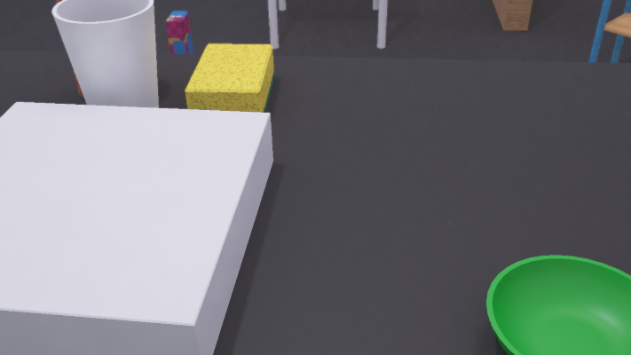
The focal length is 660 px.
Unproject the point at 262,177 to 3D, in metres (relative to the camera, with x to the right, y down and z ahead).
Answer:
(-0.039, 0.000, 0.475)

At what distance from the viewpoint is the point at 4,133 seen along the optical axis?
47.3 cm

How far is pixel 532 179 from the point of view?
0.49 meters

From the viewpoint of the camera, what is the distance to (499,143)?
536 mm

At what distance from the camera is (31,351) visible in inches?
13.55

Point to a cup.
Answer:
[111, 46]

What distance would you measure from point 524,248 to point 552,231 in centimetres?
2.8

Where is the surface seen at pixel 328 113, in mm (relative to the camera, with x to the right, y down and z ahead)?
(12, -57, 582)

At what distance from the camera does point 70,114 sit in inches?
19.53

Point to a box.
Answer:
(89, 239)

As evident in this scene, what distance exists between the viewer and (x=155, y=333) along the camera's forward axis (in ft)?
1.06

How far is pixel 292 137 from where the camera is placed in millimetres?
549

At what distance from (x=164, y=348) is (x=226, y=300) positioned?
0.198ft

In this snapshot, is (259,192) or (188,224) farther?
(259,192)

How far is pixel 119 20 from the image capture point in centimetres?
48.4

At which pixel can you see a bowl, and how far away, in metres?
[583,326], 0.367 metres

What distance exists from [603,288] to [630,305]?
17 mm

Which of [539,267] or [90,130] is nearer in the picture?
[539,267]

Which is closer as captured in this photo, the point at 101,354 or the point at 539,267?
the point at 101,354

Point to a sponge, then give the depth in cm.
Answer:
[232, 78], 56.4 cm

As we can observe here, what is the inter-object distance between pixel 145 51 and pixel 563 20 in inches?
91.78
